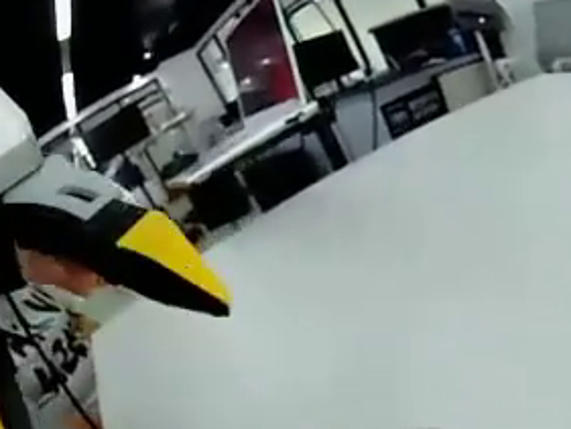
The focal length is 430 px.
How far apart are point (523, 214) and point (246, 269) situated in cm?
30.1

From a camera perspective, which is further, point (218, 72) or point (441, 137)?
point (218, 72)

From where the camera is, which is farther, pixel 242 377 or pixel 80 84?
pixel 80 84

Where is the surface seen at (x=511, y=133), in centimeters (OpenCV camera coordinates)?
(32.7, -13.9, 57.4)

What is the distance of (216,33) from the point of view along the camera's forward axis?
5.370 meters

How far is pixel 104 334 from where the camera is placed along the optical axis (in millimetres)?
514

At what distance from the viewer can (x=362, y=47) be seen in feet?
12.915

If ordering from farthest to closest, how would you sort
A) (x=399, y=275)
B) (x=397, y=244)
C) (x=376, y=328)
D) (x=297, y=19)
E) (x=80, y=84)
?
(x=80, y=84) > (x=297, y=19) > (x=397, y=244) > (x=399, y=275) > (x=376, y=328)

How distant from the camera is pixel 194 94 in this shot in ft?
18.506

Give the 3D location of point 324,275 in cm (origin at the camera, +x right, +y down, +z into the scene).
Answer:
(3.5, 5.5, 38.5)

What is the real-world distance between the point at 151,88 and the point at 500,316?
19.240 feet

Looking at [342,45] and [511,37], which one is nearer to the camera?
[511,37]

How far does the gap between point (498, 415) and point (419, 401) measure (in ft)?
0.148

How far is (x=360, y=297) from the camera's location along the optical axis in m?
0.323

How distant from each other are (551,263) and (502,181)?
0.181 meters

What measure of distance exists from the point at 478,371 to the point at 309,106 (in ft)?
1.974

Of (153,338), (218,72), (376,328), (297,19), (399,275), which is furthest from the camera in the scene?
(218,72)

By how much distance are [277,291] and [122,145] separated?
11.512ft

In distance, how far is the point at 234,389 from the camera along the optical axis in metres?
0.279

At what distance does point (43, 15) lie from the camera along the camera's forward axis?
3021 millimetres

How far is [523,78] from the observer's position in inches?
82.49

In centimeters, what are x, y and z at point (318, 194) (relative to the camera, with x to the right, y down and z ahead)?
(4.8, -3.1, 65.0)

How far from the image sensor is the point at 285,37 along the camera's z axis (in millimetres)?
700
